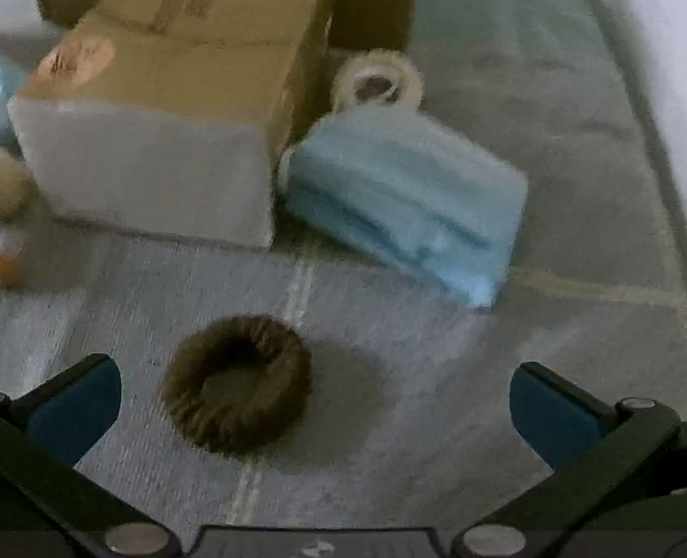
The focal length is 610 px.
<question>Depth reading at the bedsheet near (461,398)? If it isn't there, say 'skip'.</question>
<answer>about 19 cm</answer>
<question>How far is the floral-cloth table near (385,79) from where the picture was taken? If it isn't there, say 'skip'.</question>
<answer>skip</answer>
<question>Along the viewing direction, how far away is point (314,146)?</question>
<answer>about 20 cm</answer>
